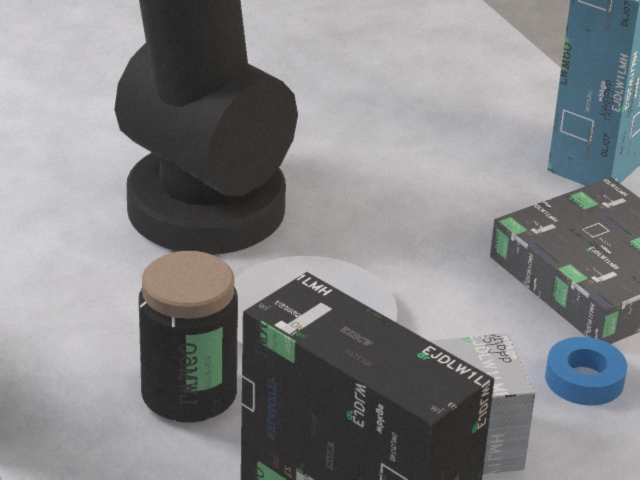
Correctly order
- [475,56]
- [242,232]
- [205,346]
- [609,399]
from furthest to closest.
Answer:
[475,56], [242,232], [609,399], [205,346]

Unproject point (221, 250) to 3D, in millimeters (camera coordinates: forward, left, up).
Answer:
(1516, 86, -9)

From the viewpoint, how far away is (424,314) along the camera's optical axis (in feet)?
4.799

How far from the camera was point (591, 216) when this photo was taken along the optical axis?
151.7cm

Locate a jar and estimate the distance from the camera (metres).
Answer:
[188,336], 1.283 metres

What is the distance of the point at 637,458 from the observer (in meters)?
1.325

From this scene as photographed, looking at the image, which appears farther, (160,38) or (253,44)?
(253,44)

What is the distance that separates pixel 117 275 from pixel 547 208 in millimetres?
381

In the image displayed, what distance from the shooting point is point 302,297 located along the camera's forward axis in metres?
1.130

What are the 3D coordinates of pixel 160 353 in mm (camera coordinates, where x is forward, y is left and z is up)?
(1299, 120, -85)

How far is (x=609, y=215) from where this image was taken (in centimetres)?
151.9

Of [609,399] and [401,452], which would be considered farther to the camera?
[609,399]

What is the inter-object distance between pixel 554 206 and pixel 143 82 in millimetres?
376

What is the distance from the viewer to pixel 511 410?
127.1cm

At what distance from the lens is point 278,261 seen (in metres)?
1.487

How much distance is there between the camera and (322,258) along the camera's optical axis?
1492 millimetres

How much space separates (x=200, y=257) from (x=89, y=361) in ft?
0.490

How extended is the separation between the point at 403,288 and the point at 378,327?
0.387m
